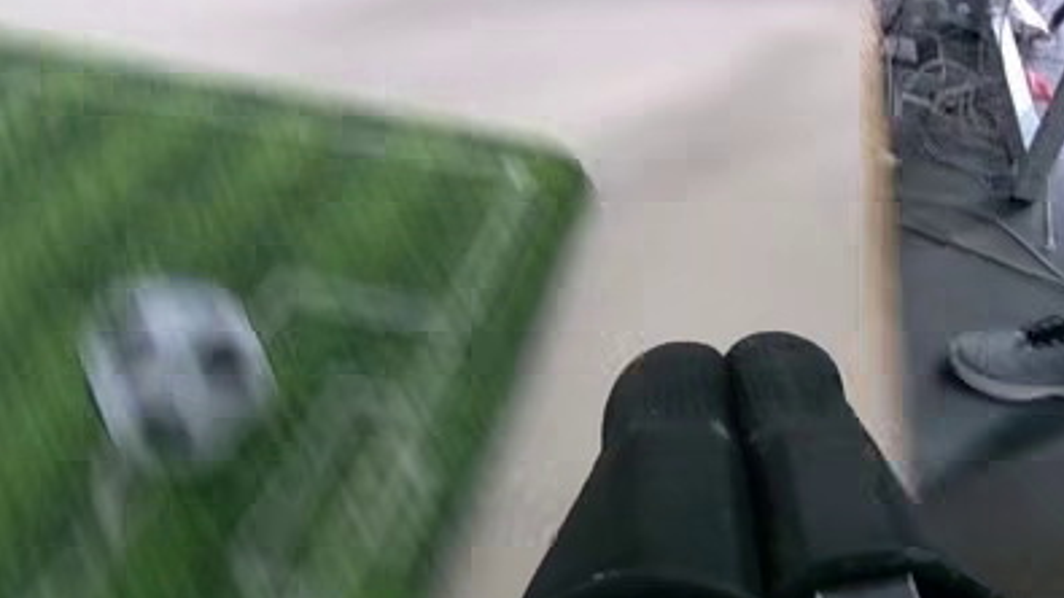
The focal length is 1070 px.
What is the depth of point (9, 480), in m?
0.136
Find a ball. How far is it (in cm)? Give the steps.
Pixel: (173, 370)
Edge pixels: (96, 402), (256, 338)
Size in pixels = √((256 - 96)² + (402 - 338)²) = 172 px
Real size ≈ 2.3 cm
Depth = focal length · real size / size in pixels = 1070 · 2.3 / 172 = 14.3 cm
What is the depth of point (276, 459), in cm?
14.4
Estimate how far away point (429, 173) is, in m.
0.204
